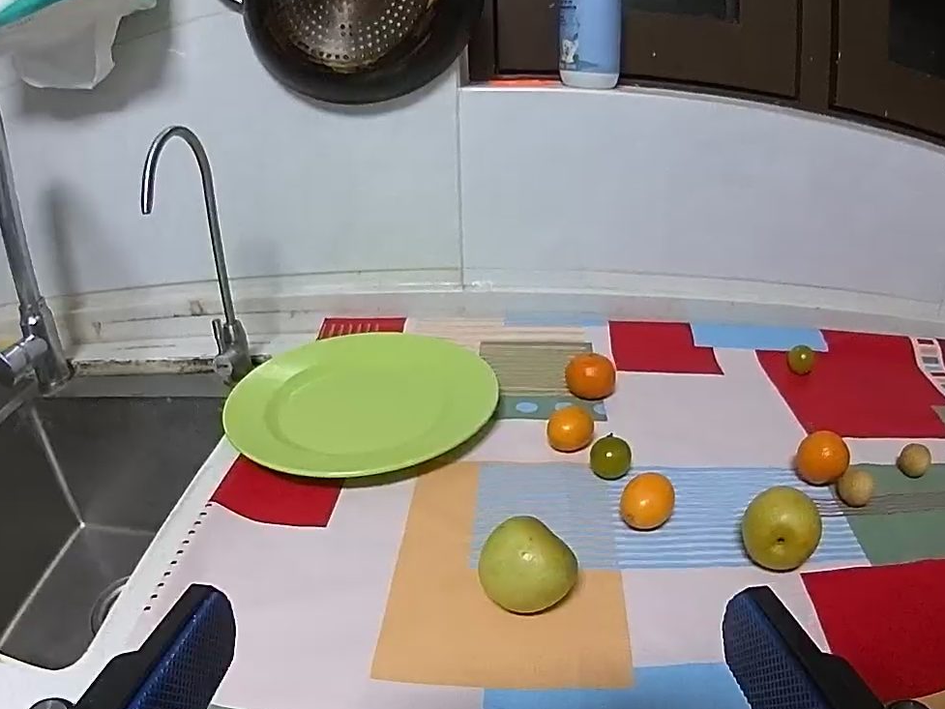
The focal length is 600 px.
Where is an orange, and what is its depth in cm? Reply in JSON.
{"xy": [821, 456], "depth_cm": 36.3}
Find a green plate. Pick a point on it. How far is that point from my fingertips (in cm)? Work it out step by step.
Where the fingertips would meet: pixel (477, 576), depth ≈ 13.1 cm
Green plate: pixel (369, 403), depth ≈ 47.7 cm
Forward = object depth - fingertip depth = 47.7 - 13.1 = 34.6 cm
Right of the fingertips ≈ -8.8 cm
Down from the fingertips ≈ -4.9 cm
Total distance = √(forward² + right² + down²) = √(34.6² + (-8.8)² + (-4.9)²) = 36.0 cm
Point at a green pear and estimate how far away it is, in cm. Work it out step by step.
Location: (525, 565)
Edge pixels: (488, 534), (560, 601)
Span in pixels = √((560 - 488)² + (601 - 534)²) = 98 px
True span ≈ 4.9 cm
Distance = focal length × true span / span in pixels = 600 × 4.9 / 98 = 30.0 cm
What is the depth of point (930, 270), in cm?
54.0
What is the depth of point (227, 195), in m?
0.560
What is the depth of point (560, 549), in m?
0.290
